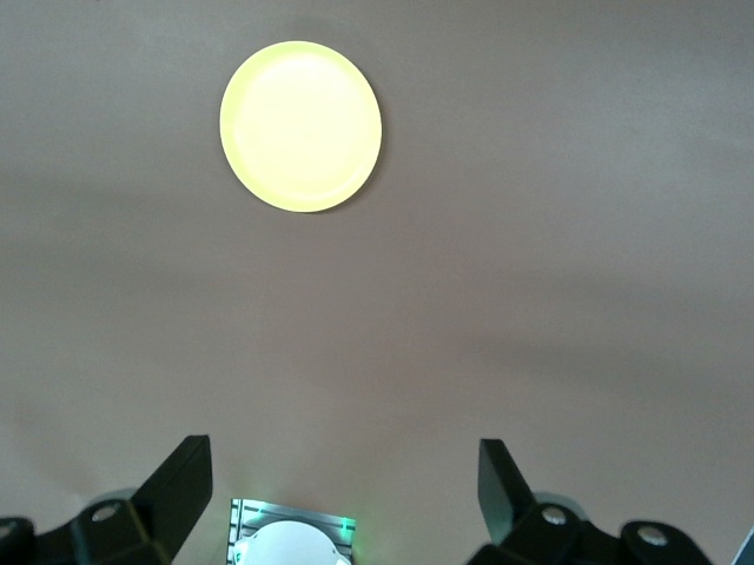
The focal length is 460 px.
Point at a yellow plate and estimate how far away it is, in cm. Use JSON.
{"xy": [299, 111], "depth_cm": 52.2}
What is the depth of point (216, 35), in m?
0.506
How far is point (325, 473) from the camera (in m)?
0.681
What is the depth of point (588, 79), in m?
0.499
